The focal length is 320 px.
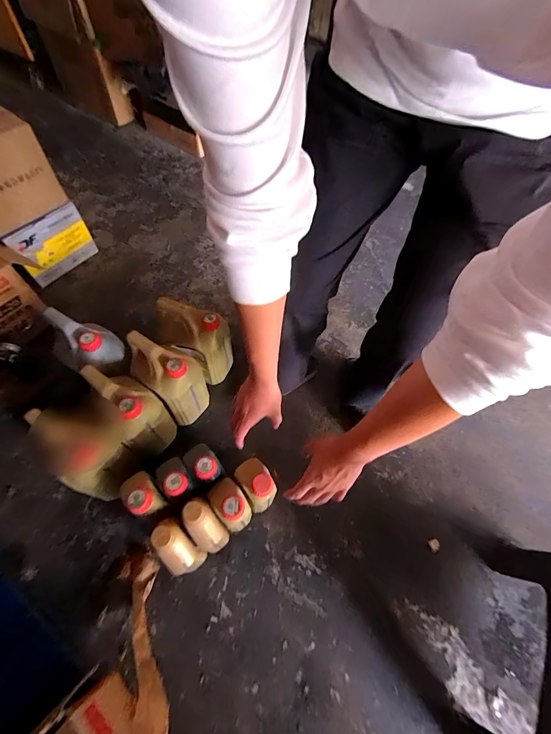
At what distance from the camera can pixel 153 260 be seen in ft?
4.16

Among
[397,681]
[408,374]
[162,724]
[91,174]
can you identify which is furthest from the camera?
[91,174]

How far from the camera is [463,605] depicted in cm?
76.2

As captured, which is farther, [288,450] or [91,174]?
[91,174]

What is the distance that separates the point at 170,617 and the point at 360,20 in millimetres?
1092

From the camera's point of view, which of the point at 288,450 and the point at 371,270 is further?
the point at 371,270

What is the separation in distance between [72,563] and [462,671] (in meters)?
0.92

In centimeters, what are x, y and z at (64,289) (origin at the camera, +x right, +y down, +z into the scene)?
(-75.9, -28.0, 114.2)

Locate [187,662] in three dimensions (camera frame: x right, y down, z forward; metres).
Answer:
(-0.187, 0.628, 0.675)

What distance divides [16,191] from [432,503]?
1.50 metres

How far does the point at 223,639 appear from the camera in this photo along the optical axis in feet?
2.31

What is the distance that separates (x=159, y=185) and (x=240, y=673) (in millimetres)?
1772

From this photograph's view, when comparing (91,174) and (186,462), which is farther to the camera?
(91,174)

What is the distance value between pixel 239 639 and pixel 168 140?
2124 mm

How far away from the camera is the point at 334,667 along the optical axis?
696 millimetres

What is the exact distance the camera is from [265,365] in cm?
51.5

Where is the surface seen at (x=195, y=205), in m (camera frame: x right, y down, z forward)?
(-0.361, -0.731, 1.435)

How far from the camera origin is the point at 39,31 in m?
1.62

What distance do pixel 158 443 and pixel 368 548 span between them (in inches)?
24.28

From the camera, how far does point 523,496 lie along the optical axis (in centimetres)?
91.0

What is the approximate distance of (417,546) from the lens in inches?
32.19

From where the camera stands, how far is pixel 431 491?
2.889ft

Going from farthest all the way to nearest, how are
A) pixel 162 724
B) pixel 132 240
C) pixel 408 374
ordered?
1. pixel 132 240
2. pixel 162 724
3. pixel 408 374
